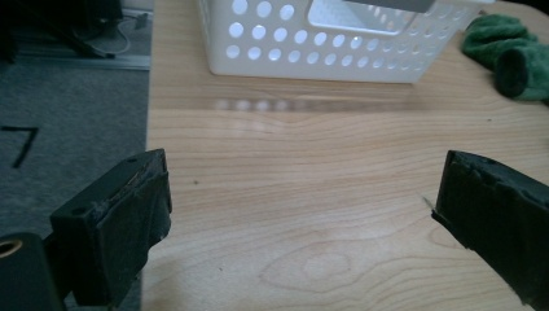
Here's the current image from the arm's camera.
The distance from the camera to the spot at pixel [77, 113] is 40.4 inches.
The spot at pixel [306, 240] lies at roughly 5.5 inches from the camera.
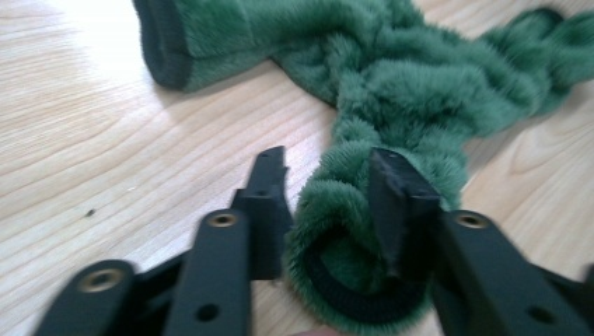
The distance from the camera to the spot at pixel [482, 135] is 5.4 inches.
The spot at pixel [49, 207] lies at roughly 4.3 inches from the camera.
